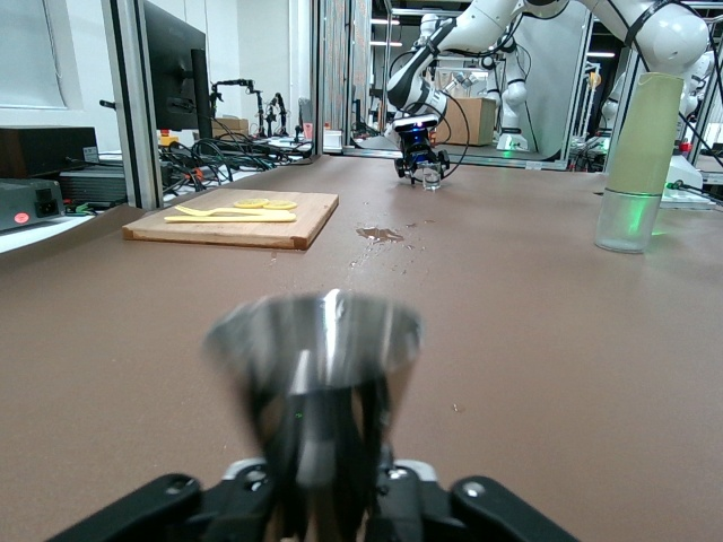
the metal cup at (316, 367) distance from viewpoint ... 111 mm.
Euclidean the spot at (281, 316)–the metal cup at (316, 367) ... 28 mm.
sensor-to-spot at (160, 440) distance ... 227 mm.
depth excess of the spot at (46, 52) over the spot at (652, 82) ... 1940 mm.
d(the spot at (652, 82), the spot at (160, 440)) ... 655 mm.
the spot at (281, 316) z distance from camera ... 133 mm.
